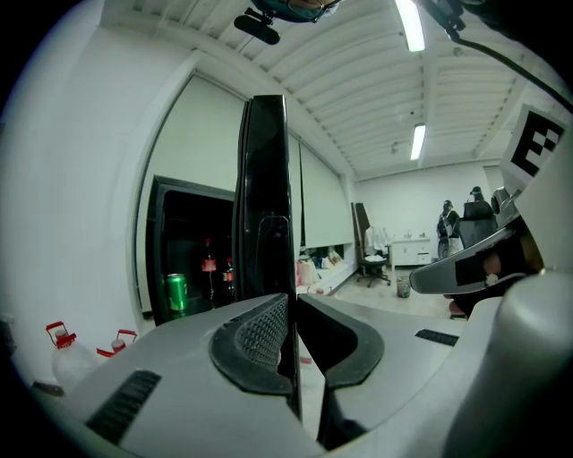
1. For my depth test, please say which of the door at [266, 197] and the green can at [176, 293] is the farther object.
The green can.
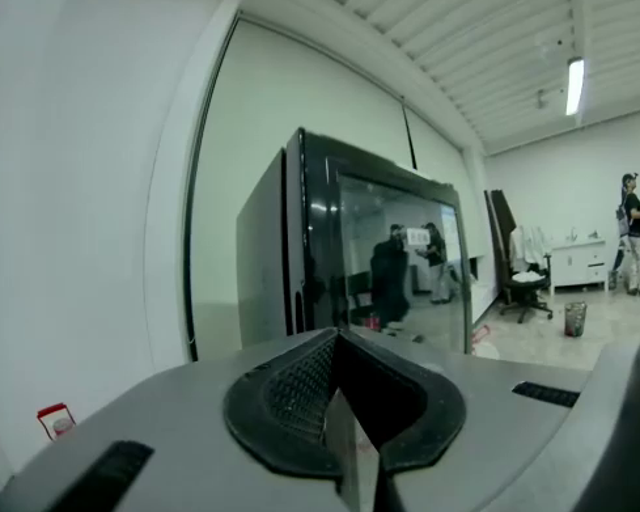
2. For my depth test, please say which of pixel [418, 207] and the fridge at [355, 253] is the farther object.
Pixel [418, 207].
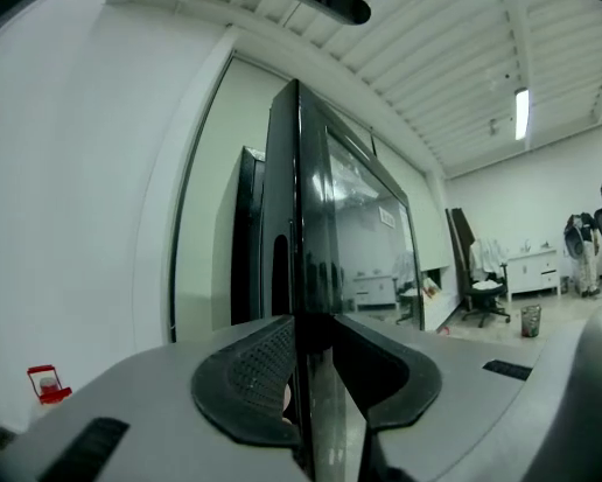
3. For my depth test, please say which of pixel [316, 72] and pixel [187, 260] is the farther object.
Pixel [316, 72].
